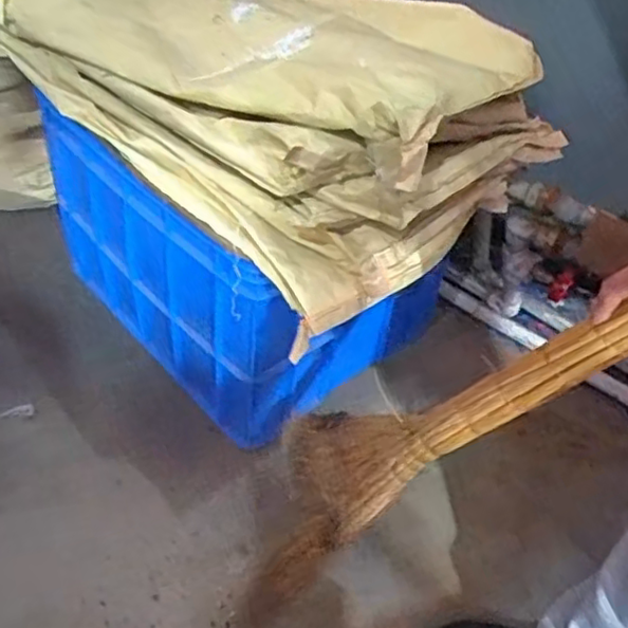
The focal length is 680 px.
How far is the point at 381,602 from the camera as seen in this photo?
955mm

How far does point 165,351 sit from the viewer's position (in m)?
1.160

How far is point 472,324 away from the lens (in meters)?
1.361

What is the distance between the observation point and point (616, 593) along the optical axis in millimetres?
749

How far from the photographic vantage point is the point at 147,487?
41.06 inches

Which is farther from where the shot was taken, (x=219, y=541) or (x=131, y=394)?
(x=131, y=394)

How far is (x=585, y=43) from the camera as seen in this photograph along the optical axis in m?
1.066

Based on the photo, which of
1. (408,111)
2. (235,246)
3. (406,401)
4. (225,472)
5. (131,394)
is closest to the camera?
(408,111)

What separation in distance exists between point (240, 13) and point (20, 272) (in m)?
0.754

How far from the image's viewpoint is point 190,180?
89.0 cm

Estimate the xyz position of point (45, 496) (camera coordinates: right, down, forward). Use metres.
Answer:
(-0.400, 0.271, 1.014)

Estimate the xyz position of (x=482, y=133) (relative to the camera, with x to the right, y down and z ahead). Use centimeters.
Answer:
(23.0, -24.7, 93.5)

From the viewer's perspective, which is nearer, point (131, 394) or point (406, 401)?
point (131, 394)

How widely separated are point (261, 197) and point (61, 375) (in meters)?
0.583

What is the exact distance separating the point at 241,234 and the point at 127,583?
51.6cm

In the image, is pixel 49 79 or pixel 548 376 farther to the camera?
pixel 49 79

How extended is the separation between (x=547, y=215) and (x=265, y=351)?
0.495 meters

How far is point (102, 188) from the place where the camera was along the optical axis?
3.383 feet

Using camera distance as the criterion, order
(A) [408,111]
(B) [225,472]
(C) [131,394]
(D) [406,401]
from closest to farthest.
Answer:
(A) [408,111] < (B) [225,472] < (C) [131,394] < (D) [406,401]

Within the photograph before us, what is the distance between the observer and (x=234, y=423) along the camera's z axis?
1085 mm

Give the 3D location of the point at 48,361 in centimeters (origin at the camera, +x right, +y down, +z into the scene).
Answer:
(-47.8, 8.4, 121.1)

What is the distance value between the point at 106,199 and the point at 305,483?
52.4 centimetres

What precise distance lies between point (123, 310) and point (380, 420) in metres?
0.586
